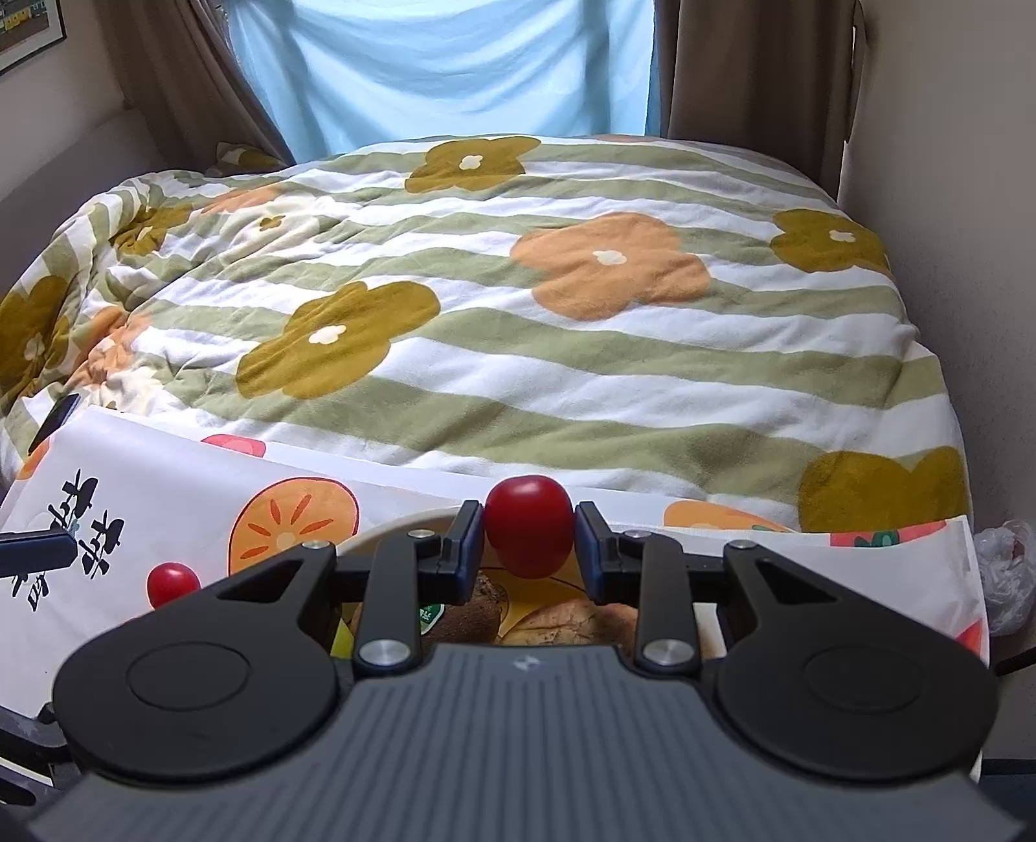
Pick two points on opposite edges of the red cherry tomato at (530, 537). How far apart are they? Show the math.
True span ≈ 3.1 cm
Endpoints: (526, 476), (533, 579)
Apparent span = sqrt((533 - 526)^2 + (579 - 476)^2) = 103 px
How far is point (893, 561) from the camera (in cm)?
18.1
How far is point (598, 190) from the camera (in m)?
0.81
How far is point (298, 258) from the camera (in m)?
0.80
